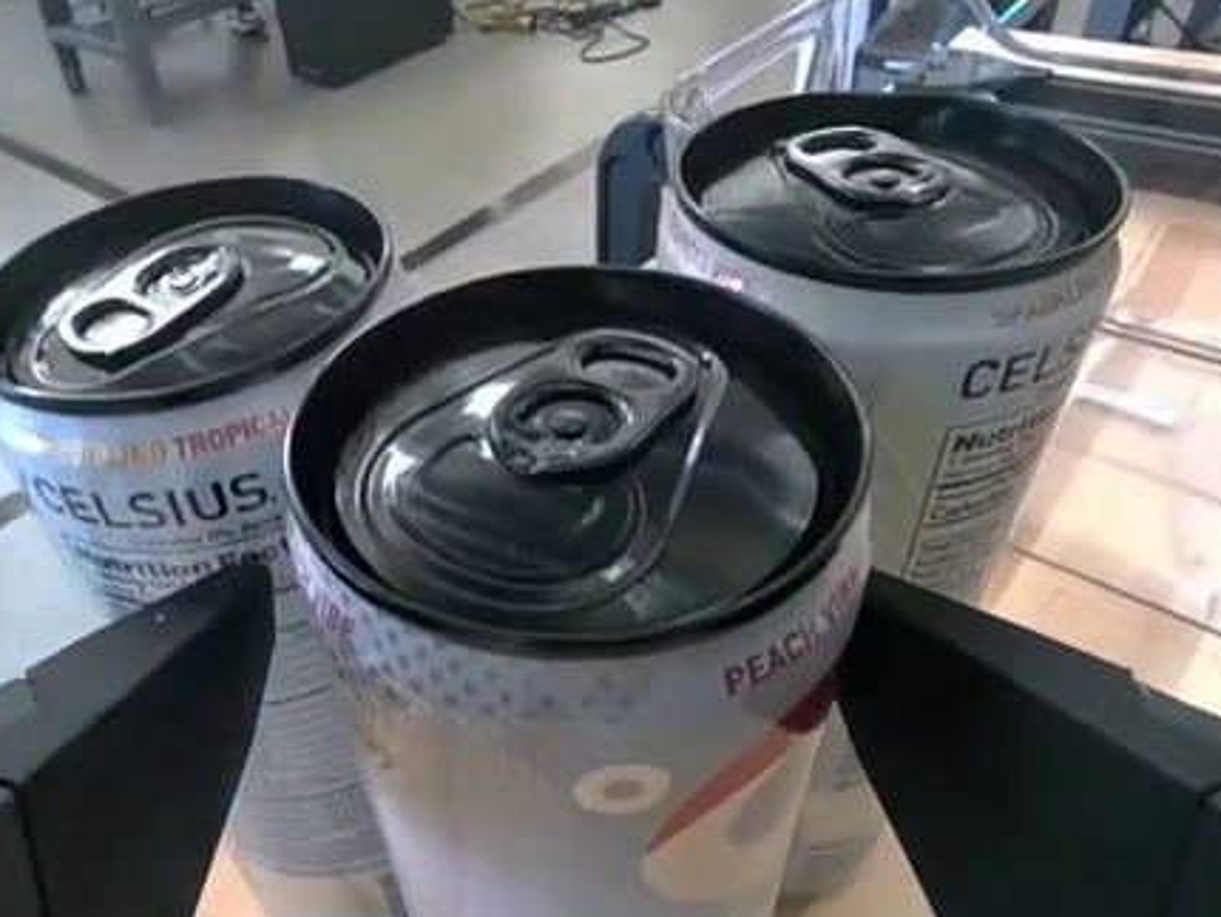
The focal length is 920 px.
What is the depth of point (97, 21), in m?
3.26
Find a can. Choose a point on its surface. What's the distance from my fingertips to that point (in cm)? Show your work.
Where the fingertips would meet: pixel (559, 608), depth ≈ 11.0 cm
Can: pixel (577, 444), depth ≈ 8.7 cm
Forward = object depth - fingertip depth = 8.7 - 11.0 = -2.3 cm
Right of the fingertips ≈ 0.0 cm
Down from the fingertips ≈ -1.9 cm
Distance = √(forward² + right² + down²) = √((-2.3)² + 0.0² + (-1.9)²) = 3.0 cm
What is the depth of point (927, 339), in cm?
10.2
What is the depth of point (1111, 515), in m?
0.27
